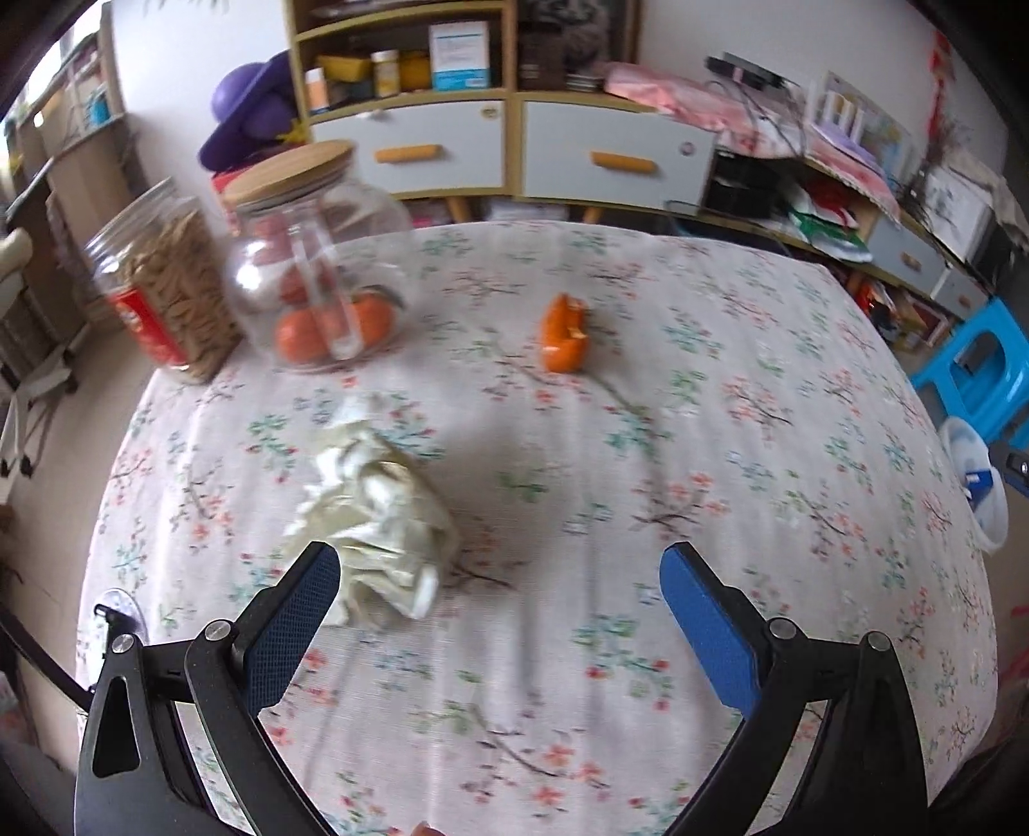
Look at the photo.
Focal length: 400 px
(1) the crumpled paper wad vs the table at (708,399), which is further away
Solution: I'd go with the table.
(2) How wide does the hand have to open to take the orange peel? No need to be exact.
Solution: Something like 3 centimeters.
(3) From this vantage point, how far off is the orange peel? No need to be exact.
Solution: I'd estimate 22 centimeters.
